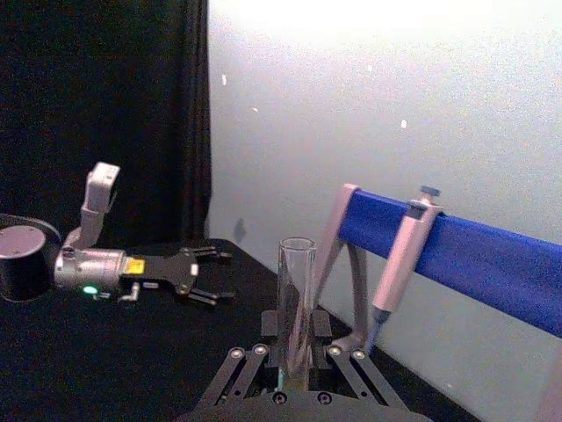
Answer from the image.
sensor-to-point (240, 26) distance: 87.4 centimeters.
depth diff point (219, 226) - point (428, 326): 58.1 centimeters.
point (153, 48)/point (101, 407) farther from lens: Point (153, 48).
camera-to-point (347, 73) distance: 58.9 centimeters.
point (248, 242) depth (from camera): 92.6 centimeters.
